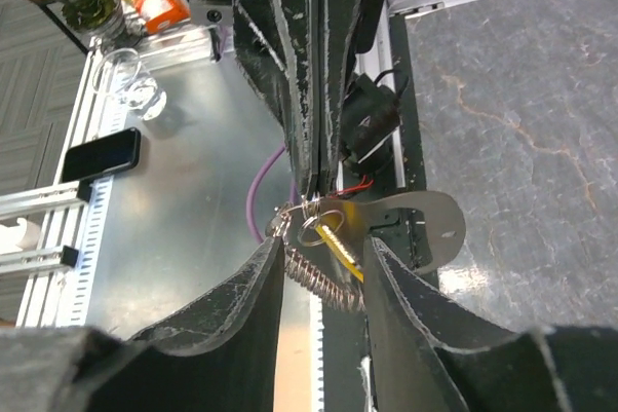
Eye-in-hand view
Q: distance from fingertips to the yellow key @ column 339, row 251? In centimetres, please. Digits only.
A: 0.7
